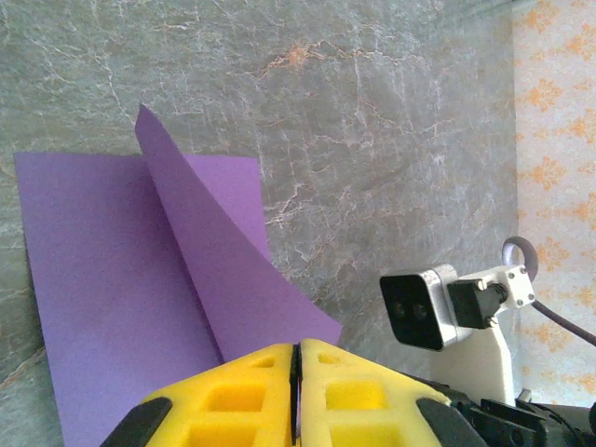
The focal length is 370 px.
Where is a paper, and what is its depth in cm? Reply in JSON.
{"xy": [127, 330], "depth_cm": 12.6}
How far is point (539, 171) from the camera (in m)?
0.640
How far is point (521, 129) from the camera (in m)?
0.660
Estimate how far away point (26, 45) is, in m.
0.109
